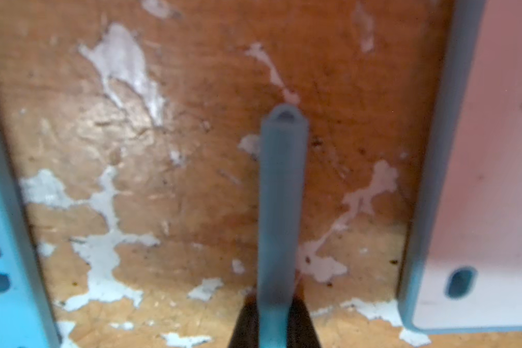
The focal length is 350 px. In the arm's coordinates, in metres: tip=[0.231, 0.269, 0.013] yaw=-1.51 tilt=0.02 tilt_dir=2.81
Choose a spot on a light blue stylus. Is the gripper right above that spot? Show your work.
Light blue stylus: at (283, 126)
Where the gripper would land: (278, 325)
Offset right in the picture ≈ 0.000 m
Offset up in the picture ≈ 0.060 m
Picture right, in the arm's axes = (cos(yaw), sin(yaw)) = (cos(-1.51), sin(-1.51)) = (0.061, -0.998)
Picture up, in the arm's axes = (-sin(yaw), cos(yaw)) = (0.998, 0.061)
Move = offset right × picture right + offset up × picture up = 0.000 × (0.061, -0.998) + 0.060 × (0.998, 0.061) = (0.060, 0.004) m
Target = tip + move = (0.231, 0.269) + (0.060, 0.004) = (0.291, 0.273) m
Distance to move = √(0.060² + 0.004²) = 0.060 m
Lined up (within 0.02 m)? 0.060 ≥ 0.02, so no
